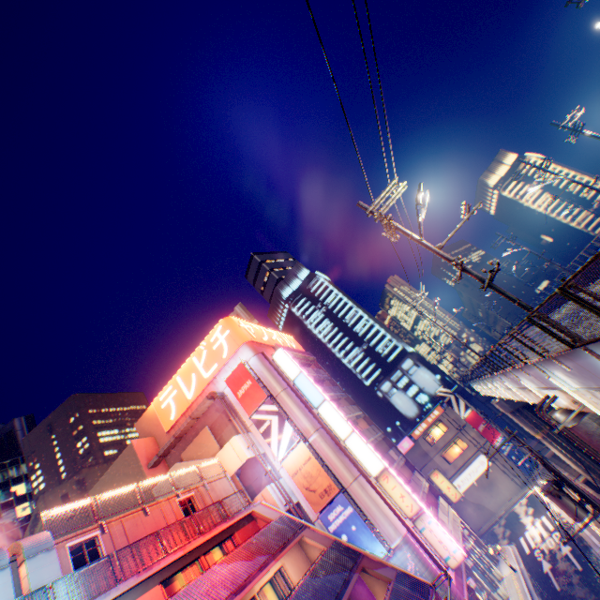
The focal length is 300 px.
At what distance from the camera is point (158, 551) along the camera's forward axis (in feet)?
49.6

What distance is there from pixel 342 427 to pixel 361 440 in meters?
1.78

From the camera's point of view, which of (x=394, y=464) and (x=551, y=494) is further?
(x=394, y=464)

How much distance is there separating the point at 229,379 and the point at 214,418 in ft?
14.4

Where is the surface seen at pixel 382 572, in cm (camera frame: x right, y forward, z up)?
(451, 1648, -1496)

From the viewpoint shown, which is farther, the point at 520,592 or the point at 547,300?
the point at 520,592

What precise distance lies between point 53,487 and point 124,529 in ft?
155

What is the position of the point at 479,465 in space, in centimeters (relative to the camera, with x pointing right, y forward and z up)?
(2362, 3947, -2177)

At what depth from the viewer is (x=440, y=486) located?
3253 centimetres

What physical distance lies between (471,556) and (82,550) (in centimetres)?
2930

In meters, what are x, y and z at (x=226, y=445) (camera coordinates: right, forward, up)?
(-6.07, 24.75, -12.03)

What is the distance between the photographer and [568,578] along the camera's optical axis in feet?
69.1

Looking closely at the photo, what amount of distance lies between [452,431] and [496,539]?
11.9m

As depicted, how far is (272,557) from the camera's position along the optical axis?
1585 centimetres

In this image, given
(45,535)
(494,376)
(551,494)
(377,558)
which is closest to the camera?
(45,535)

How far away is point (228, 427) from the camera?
92.7 feet

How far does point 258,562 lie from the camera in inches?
600

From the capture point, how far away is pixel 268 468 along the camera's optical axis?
24.0m

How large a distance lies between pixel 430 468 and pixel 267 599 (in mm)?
34021

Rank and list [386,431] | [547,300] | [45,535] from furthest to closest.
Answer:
[386,431] > [45,535] > [547,300]

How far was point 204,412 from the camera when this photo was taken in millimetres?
29828

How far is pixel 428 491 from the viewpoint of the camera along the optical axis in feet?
108

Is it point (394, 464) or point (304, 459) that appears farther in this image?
point (394, 464)
